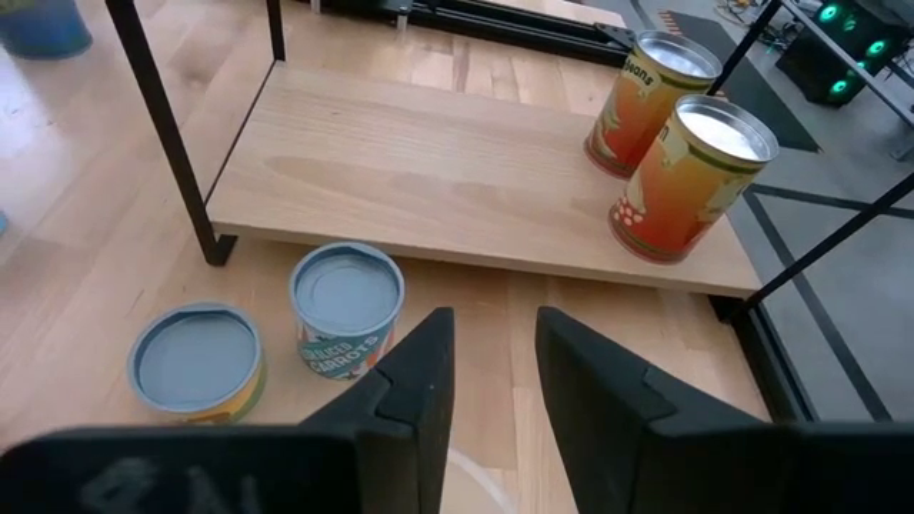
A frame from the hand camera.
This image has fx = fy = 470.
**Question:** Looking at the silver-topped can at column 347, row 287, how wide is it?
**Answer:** 5.5 centimeters

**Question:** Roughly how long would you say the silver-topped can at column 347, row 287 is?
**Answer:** 8.2 centimeters

